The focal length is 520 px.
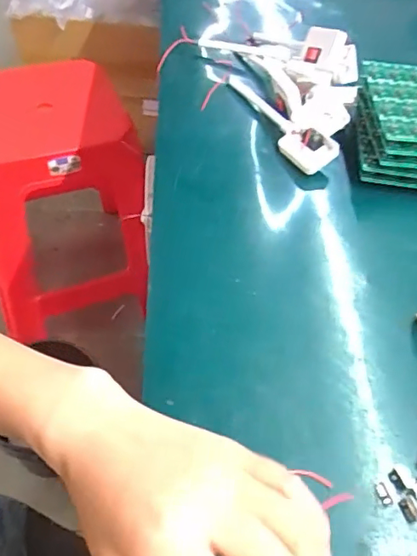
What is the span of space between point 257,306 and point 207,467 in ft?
0.563

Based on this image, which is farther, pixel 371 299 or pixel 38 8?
pixel 38 8

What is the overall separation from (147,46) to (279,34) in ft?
2.389

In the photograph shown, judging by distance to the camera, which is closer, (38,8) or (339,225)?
(339,225)

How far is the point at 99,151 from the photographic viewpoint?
0.902m

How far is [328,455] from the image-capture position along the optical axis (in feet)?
1.032

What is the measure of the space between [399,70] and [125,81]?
990mm

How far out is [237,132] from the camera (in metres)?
0.492

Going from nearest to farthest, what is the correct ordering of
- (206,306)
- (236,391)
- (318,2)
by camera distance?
(236,391) → (206,306) → (318,2)

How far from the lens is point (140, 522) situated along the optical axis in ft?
0.645

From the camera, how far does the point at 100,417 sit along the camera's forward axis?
0.807 feet

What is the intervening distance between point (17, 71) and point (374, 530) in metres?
0.936

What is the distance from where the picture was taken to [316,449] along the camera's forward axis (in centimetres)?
31.6

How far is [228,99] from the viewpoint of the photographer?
527 mm

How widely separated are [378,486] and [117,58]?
125.9 cm

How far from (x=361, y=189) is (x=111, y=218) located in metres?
0.977

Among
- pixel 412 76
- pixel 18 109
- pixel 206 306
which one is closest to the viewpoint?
pixel 206 306

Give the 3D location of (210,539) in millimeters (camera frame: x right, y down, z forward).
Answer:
(1, 101, 200)

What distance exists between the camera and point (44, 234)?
141.5cm

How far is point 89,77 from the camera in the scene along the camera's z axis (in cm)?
93.9

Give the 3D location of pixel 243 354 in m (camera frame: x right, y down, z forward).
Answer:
(0.024, 0.053, 0.356)

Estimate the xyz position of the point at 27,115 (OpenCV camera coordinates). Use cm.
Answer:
(-31.6, -28.4, 90.8)

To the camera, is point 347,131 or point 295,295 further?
point 347,131
